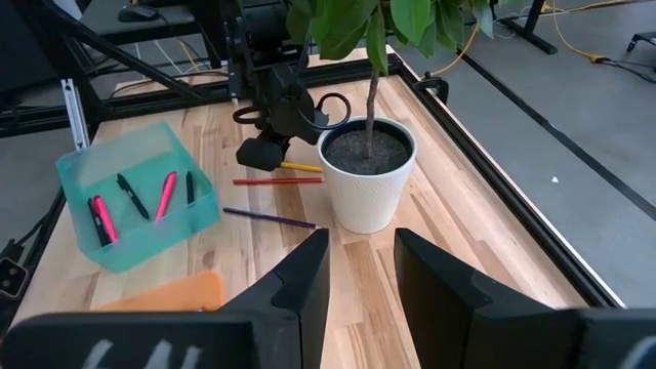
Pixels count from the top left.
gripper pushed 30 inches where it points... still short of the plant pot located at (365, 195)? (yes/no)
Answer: No.
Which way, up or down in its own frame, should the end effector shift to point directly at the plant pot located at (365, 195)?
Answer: Down.
